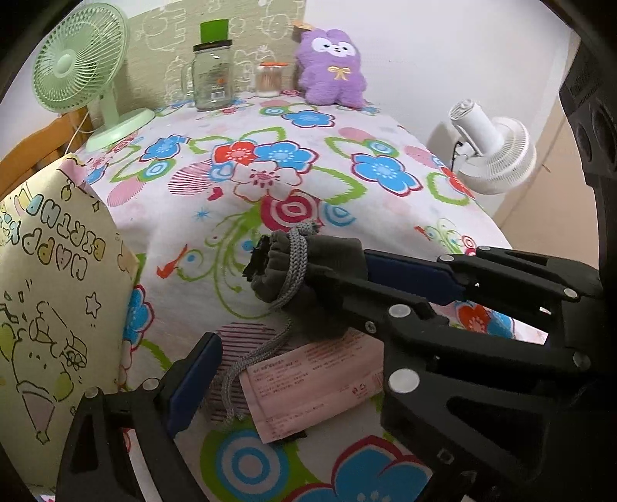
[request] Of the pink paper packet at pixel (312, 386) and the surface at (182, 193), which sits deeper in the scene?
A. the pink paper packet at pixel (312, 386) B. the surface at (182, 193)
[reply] B
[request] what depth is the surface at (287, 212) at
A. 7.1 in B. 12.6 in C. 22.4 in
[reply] A
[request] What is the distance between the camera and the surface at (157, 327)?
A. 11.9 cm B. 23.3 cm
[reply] A
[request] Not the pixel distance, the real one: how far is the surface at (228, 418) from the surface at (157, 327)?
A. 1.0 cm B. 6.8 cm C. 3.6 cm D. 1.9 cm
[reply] B
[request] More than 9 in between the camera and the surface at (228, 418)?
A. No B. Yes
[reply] A
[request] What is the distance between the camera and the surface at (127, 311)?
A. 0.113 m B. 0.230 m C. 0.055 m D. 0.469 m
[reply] A
